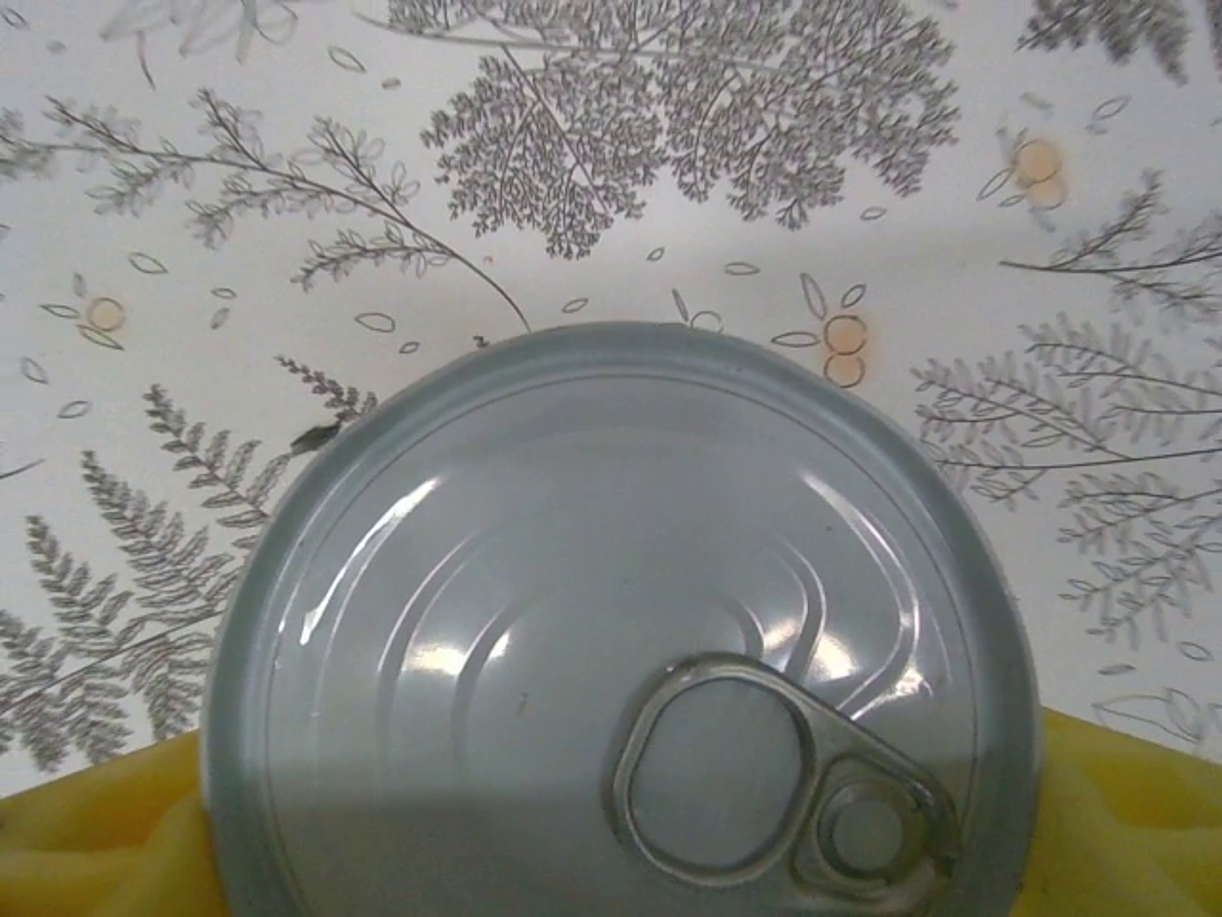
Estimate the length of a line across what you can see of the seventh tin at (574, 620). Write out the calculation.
Physical span ≈ 7.5 cm
Edge pixels: (224, 620), (1020, 620)
Span in pixels = 1020 - 224 = 796 px
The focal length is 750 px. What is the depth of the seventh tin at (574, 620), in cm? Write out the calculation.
Depth = focal length × physical span / span in pixels = 750 × 7.5 / 796 = 7.1 cm
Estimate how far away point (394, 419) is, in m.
0.070
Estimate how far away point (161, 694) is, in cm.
16.0
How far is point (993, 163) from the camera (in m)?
0.171
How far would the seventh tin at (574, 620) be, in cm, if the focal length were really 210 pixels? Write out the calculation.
Depth = focal length × physical span / span in pixels = 210 × 7.5 / 796 = 2.0 cm
